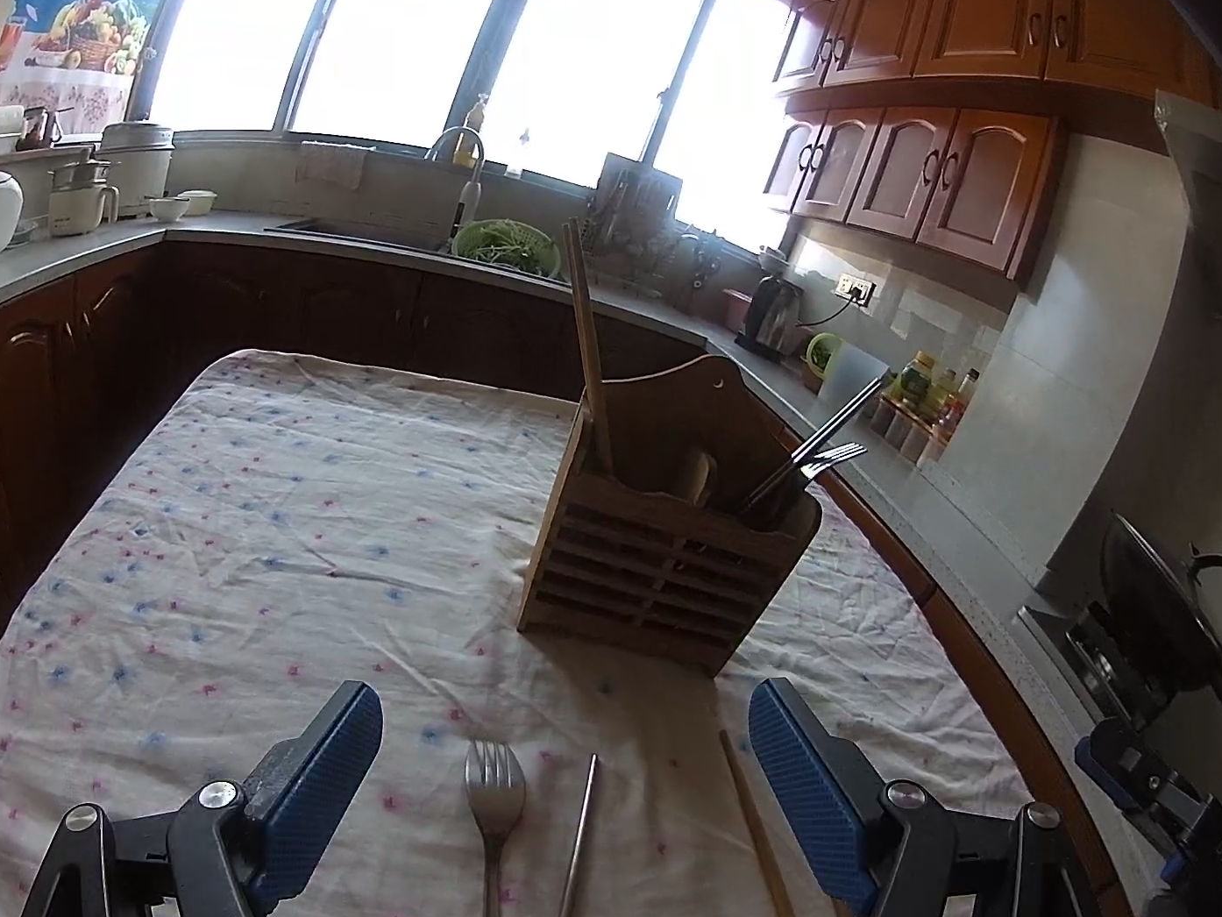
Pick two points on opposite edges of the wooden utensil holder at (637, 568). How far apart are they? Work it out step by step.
Actual size ≈ 18.9 cm
Opposite edges: (641, 652), (730, 362)
Size in pixels = √((730 - 641)² + (652 - 362)²) = 303 px
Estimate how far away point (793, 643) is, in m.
0.410
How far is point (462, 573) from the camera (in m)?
0.357
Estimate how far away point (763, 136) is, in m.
1.515
